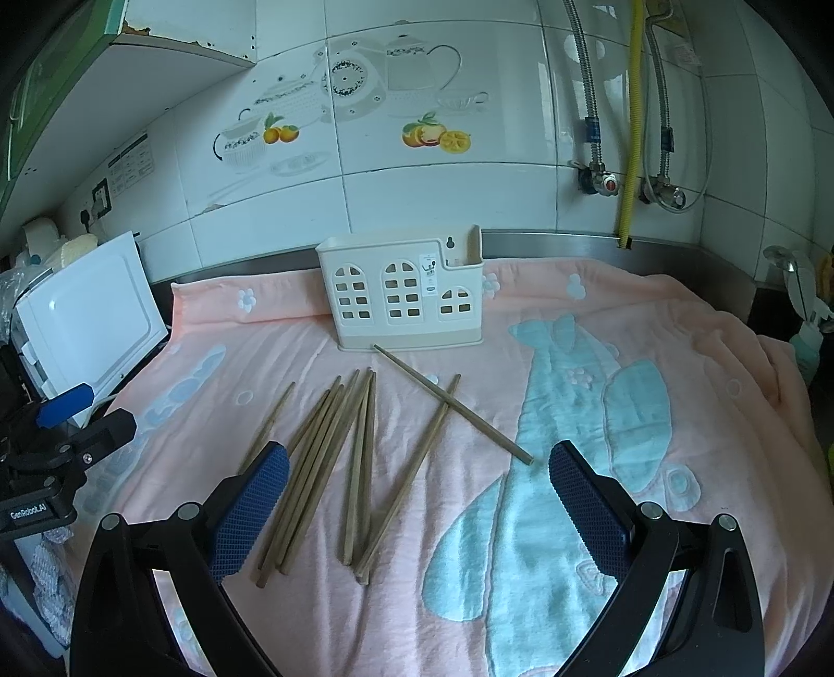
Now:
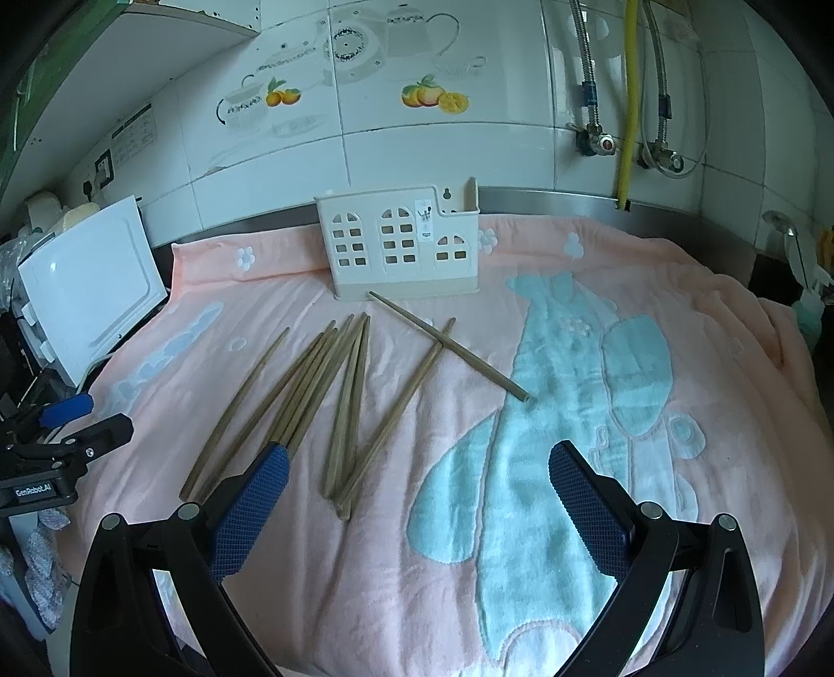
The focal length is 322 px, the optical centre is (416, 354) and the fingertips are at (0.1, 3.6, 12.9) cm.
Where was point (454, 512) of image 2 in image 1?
[464, 576]
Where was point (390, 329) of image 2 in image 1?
[396, 387]
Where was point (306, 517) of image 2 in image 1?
[327, 583]
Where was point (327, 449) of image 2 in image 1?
[342, 515]
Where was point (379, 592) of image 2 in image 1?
[400, 649]
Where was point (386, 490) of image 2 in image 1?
[402, 557]
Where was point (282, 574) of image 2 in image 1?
[309, 635]
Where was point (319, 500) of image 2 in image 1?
[339, 566]
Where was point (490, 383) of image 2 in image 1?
[496, 447]
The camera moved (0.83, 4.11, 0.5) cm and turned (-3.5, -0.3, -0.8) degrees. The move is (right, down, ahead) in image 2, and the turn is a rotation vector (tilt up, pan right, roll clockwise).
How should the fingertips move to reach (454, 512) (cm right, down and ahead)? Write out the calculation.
Match in image 1: (464, 576)
Lens distortion: too large to triangulate
Depth ≈ 18.0 cm
Right of the camera ≈ 2.4 cm
Down from the camera ≈ 9.7 cm
From the fingertips = (right, down, depth) - fingertips = (2.4, 9.7, 18.0) - (0.1, 3.6, 12.9) = (2.3, 6.1, 5.1) cm
Between the fingers? no
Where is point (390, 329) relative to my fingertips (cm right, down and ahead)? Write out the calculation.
Match in image 1: (396, 387)
Lens distortion: small
Corrected for the turn = (396, 387) rotated by (3.5, 0.3, 0.8) degrees = (397, 367)
Shift in y = 367 - 329 = 38 px
Pixels from centre = 367 - 354 = 13 px
Depth = (focal length × move down - pixels from centre × move ahead) / shift = (322 × 4.11 - 13 × 0.5) / 38 = (1323.42 - 6.5) / 38 = 1316.92 / 38 = 34.7 cm
Right of the camera = (x - centre x) × depth / focal length = (390 - 416) × 34.7 / 322 = -2.8 cm
Down from the camera = (y - centre y) × depth / focal length = (329 - 354) × 34.7 / 322 = -2.7 cm
From the fingertips = (right, down, depth) - fingertips = (-2.8, -2.7, 34.7) - (0.1, 3.6, 12.9) = (-2.9, -6.3, 21.8) cm
Between the fingers? no
